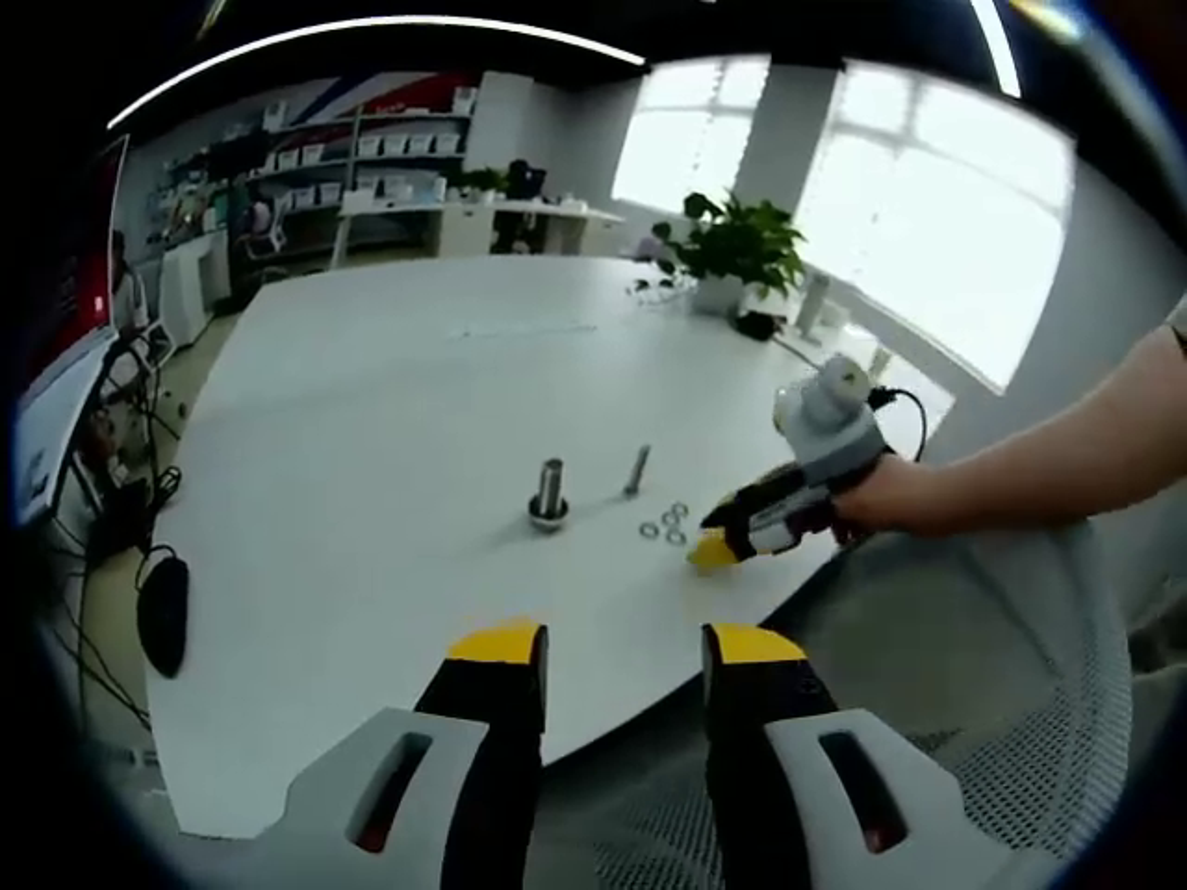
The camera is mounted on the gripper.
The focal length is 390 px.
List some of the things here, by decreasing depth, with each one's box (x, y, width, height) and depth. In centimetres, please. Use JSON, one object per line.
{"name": "white storage bin", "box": [434, 134, 26, 22], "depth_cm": 348.8}
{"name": "white desk", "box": [330, 200, 293, 69], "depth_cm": 245.1}
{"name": "green potted plant", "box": [653, 193, 152, 120], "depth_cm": 88.9}
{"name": "white desk", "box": [147, 256, 686, 580], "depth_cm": 34.8}

